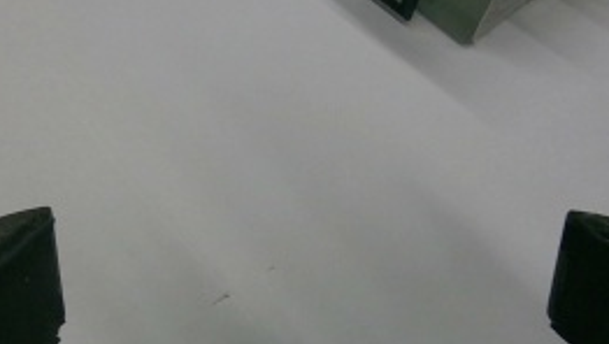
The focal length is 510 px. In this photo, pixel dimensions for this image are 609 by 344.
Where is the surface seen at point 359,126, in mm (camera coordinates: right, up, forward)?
(21, 17, 199)

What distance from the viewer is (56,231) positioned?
170mm

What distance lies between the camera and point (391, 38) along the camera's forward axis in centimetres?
22.1

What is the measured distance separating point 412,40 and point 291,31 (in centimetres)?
5.1

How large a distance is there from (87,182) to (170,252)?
0.04 metres

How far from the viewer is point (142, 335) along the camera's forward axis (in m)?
0.15

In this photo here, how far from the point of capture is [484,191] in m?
0.19

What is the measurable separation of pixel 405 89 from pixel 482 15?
0.04 metres

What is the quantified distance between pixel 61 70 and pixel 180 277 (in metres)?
0.10

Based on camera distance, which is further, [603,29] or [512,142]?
[603,29]

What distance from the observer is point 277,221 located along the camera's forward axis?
0.18 meters

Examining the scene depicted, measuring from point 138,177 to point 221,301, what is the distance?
0.185 feet

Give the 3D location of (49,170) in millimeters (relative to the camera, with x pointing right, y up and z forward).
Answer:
(-95, 1, 182)

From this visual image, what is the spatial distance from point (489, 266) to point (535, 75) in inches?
3.45

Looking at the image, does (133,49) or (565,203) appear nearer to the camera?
(565,203)

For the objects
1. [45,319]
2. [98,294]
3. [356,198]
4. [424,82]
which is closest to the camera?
[45,319]

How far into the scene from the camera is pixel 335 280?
0.17 meters

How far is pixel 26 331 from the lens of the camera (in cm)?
7.1

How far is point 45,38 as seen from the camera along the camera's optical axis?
212 millimetres

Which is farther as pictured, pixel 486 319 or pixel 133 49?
pixel 133 49

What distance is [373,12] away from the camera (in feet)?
0.75

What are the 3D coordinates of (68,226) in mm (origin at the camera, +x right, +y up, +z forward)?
(-83, -19, 171)

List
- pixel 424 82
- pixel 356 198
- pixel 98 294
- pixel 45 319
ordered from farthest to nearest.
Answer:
pixel 424 82 > pixel 356 198 > pixel 98 294 > pixel 45 319
